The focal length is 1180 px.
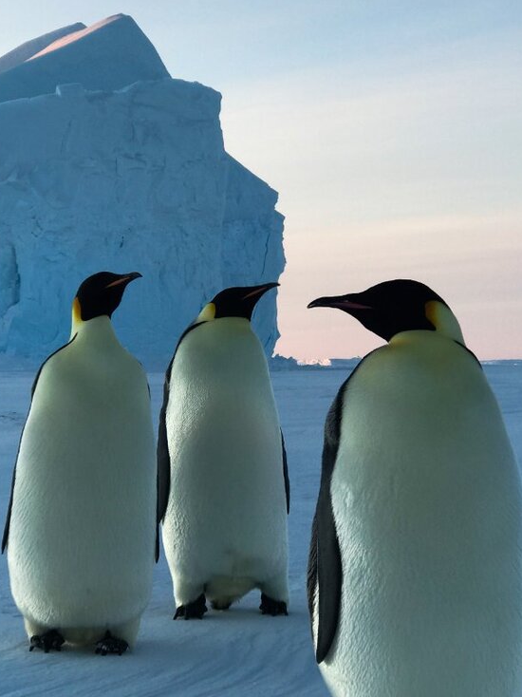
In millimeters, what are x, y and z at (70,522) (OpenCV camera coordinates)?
(-560, 513, 3491)

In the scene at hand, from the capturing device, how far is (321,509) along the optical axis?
2341mm

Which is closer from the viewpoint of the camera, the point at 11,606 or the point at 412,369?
the point at 412,369

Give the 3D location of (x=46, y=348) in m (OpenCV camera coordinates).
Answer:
(-3.92, -0.01, 21.64)

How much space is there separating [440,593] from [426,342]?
47 centimetres

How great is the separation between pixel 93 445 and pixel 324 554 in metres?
1.37

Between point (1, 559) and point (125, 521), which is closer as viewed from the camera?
point (125, 521)

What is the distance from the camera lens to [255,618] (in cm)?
403

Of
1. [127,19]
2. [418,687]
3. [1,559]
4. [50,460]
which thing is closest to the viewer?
[418,687]

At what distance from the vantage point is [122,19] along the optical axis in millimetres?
27508

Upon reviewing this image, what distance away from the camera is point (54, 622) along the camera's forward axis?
351cm

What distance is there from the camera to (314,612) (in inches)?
94.5

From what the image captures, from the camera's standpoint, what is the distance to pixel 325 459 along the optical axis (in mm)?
2311

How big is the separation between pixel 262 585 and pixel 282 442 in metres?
0.51

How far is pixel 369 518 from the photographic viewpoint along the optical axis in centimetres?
222

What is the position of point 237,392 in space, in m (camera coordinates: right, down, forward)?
(-0.08, 0.15, 4.13)

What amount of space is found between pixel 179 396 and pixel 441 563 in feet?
6.93

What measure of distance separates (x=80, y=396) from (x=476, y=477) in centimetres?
163

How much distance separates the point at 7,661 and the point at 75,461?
592 mm

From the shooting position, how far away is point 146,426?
361cm

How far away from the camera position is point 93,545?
11.4ft

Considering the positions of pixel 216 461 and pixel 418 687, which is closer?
pixel 418 687

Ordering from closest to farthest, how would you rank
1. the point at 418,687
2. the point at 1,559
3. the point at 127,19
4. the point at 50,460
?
the point at 418,687 → the point at 50,460 → the point at 1,559 → the point at 127,19
